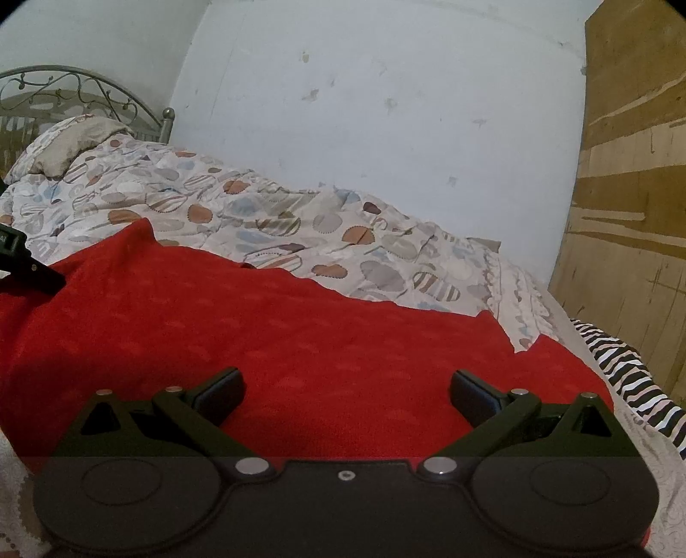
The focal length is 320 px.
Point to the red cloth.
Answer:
(299, 335)

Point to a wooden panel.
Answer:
(630, 193)

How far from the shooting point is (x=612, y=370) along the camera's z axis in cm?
41.3

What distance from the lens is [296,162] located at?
151.4 cm

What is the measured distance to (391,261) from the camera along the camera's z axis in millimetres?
514

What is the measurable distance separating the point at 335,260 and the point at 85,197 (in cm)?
53.4

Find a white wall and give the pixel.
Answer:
(386, 107)

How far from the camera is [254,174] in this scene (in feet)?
2.41

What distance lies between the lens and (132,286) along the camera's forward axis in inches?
8.33

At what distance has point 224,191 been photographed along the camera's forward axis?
617 mm

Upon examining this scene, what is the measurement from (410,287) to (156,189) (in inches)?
21.48

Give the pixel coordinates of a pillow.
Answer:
[72,142]

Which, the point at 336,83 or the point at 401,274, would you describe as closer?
the point at 401,274

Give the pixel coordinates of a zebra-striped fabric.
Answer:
(621,368)

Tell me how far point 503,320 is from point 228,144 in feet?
5.56

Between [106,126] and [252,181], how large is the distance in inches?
26.12

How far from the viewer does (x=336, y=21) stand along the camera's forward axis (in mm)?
1269

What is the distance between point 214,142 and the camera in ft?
5.17

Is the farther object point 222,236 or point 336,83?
point 336,83

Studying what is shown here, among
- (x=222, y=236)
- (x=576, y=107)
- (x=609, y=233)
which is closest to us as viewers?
(x=222, y=236)

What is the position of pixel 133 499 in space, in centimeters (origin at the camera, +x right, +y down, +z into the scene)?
(-3.7, 3.5, 3.8)

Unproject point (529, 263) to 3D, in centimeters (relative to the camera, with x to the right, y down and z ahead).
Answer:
(88.2, -15.8, 137.1)
